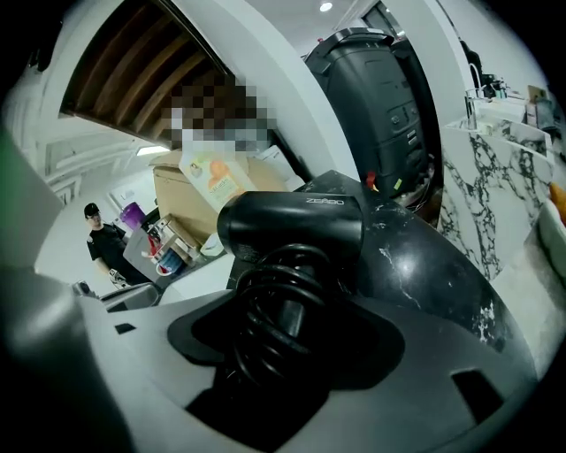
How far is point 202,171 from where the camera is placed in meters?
0.225

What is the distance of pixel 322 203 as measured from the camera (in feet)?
0.376

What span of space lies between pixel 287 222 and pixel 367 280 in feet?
0.301

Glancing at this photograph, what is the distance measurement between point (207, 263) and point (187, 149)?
0.302 meters

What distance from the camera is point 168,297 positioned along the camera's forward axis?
352mm

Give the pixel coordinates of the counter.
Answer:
(442, 284)

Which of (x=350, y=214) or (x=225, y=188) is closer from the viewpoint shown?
(x=350, y=214)

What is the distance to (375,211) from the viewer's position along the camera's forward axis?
157mm

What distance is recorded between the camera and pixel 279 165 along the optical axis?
88.8 centimetres

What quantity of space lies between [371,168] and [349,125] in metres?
0.271

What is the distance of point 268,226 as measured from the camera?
11.3 centimetres

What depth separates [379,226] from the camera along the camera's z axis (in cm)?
13.8

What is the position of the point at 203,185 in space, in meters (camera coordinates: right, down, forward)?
(-0.155, -0.079, 0.239)

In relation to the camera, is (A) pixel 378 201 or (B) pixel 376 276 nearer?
(B) pixel 376 276

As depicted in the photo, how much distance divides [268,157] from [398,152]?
31.49 inches

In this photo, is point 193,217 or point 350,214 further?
point 193,217

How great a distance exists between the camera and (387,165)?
1.884ft

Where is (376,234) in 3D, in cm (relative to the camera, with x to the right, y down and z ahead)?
(10.9, 1.0, 13.5)
